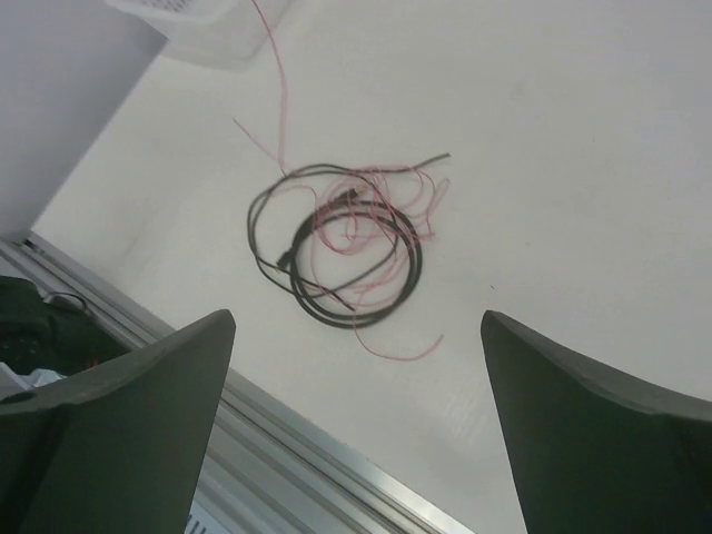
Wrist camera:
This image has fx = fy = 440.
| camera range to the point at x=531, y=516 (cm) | 11 |
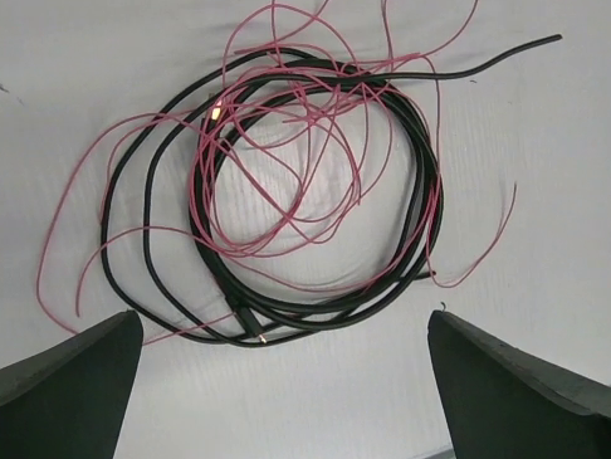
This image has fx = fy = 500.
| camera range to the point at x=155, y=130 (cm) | 26 |
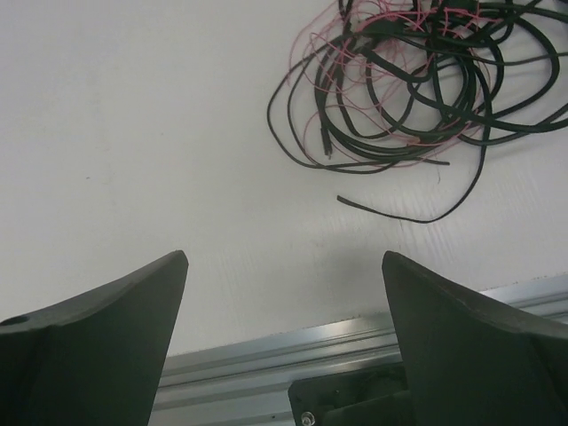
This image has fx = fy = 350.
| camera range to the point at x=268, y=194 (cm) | 39 |
